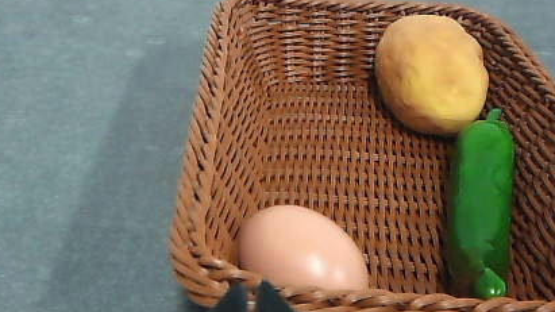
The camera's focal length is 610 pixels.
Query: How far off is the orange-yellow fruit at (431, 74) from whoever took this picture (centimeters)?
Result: About 35.2 cm.
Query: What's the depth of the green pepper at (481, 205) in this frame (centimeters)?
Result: About 28.7 cm.
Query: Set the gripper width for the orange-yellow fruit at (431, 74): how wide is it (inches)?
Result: About 2.6 in.
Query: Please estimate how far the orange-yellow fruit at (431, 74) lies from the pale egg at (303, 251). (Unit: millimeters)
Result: About 166 mm.
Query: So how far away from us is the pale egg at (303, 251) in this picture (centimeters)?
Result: About 23.4 cm.
